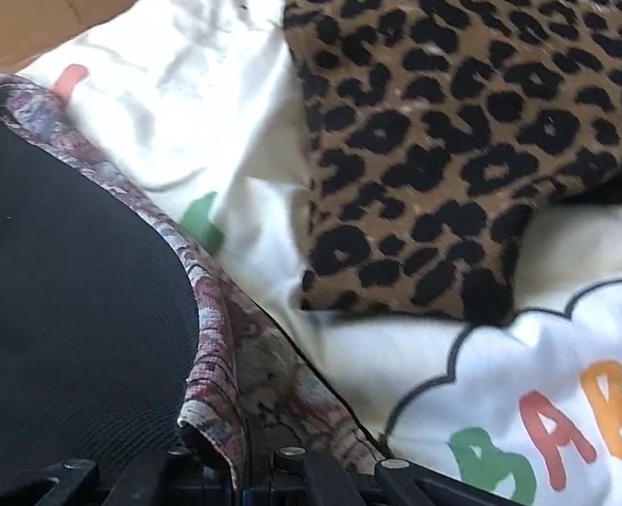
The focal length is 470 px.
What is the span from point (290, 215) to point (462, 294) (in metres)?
0.090

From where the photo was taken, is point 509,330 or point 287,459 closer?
point 287,459

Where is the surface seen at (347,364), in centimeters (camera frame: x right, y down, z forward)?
(1.6, 4.6, 19.7)

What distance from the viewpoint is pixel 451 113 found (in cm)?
20.9

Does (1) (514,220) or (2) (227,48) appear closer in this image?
(1) (514,220)

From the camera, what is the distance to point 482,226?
190 millimetres

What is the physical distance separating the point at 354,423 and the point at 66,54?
437mm

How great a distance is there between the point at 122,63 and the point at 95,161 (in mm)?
119

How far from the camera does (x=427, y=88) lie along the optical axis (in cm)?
21.1

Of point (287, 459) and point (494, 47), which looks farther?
point (494, 47)

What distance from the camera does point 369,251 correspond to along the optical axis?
21.1cm

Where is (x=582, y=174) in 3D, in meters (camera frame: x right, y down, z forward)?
(0.119, -0.037, 0.184)

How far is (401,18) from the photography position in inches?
8.27

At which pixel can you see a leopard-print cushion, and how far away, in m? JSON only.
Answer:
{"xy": [466, 107], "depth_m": 0.206}

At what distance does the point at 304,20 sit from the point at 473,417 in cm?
19.8

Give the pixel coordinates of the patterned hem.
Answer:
(210, 395)

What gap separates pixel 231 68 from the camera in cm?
32.1

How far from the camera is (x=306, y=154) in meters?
0.261

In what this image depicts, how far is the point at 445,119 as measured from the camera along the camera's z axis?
0.691 ft
